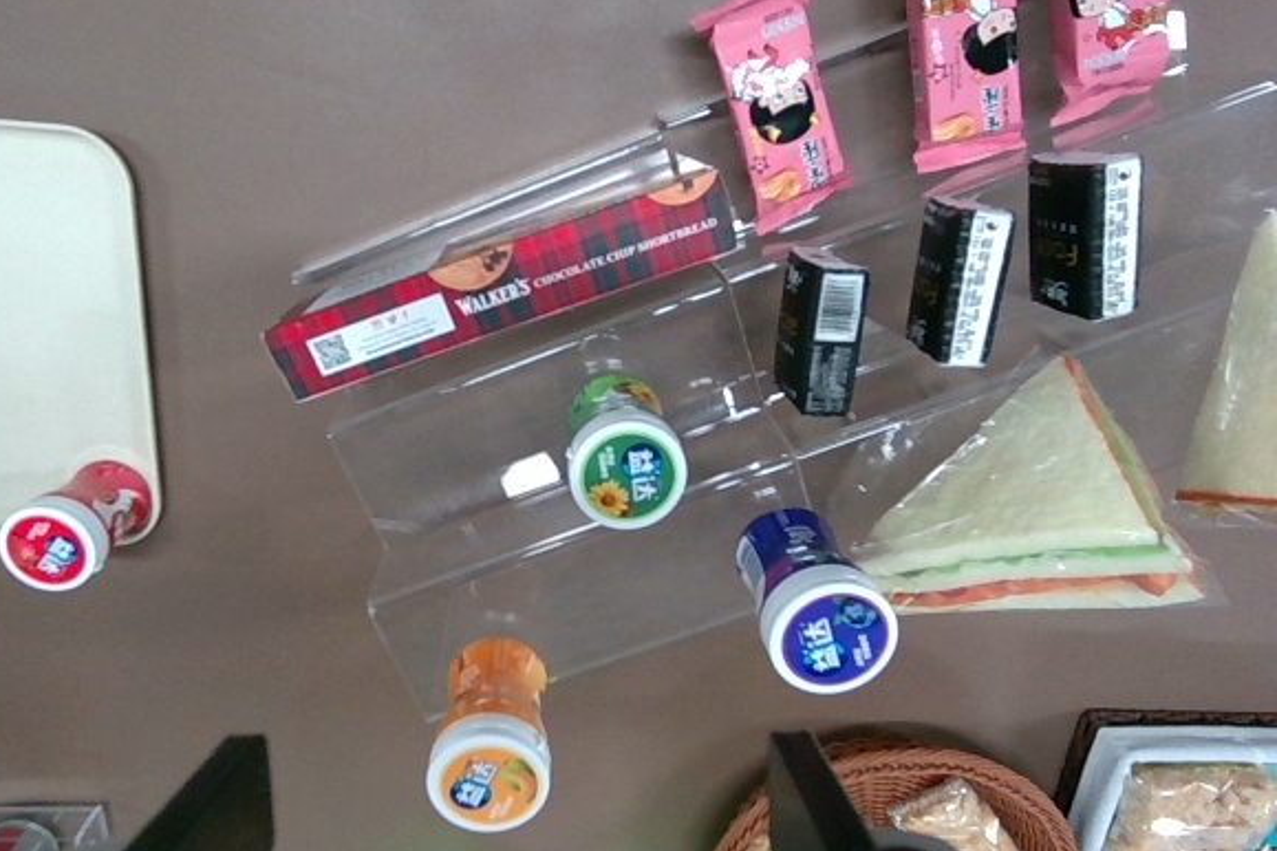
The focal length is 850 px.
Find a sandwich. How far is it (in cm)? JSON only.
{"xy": [1039, 514], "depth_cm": 34.8}
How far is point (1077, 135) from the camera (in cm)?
45.6
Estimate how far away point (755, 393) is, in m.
0.466
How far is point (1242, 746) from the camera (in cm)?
62.4
